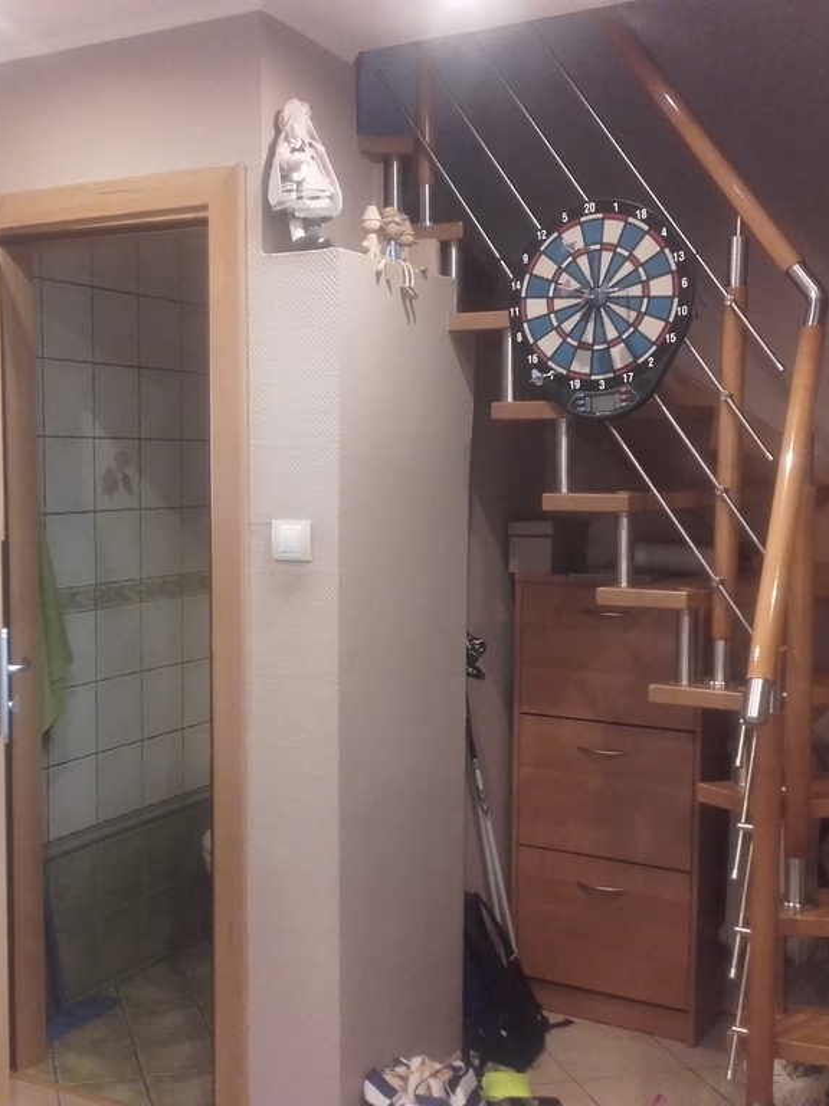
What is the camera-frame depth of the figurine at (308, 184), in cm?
267.4
